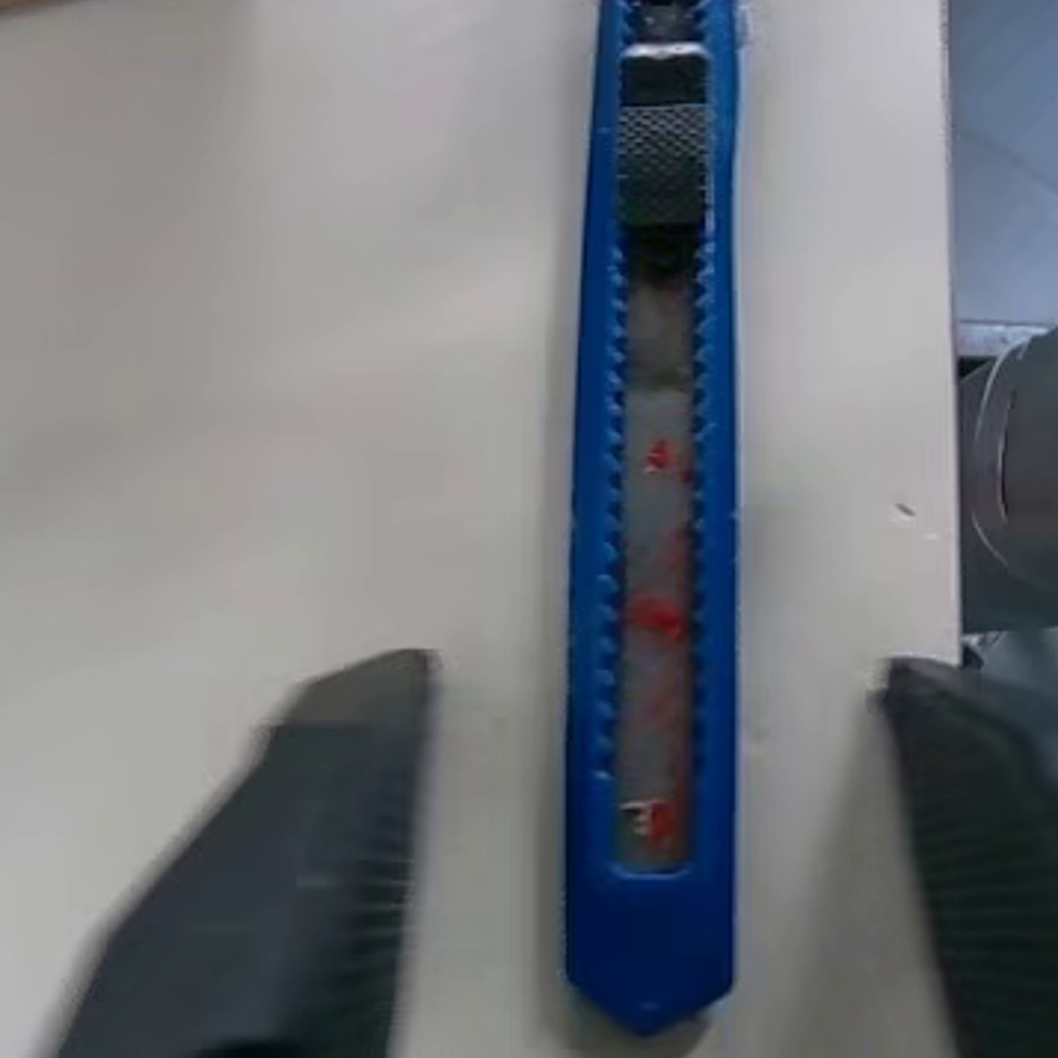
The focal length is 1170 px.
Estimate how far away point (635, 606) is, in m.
0.101
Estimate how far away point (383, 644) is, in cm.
10.9
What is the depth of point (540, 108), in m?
0.128
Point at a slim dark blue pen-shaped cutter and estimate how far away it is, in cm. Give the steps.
Pixel: (656, 413)
Edges: (574, 471), (737, 473)
Size in the image = √((737 − 574)² + (473 − 471)²) = 163 px
Physical size ≈ 1.5 cm
Distance = focal length × physical size / size in the image = 1170 × 1.5 / 163 = 10.8 cm
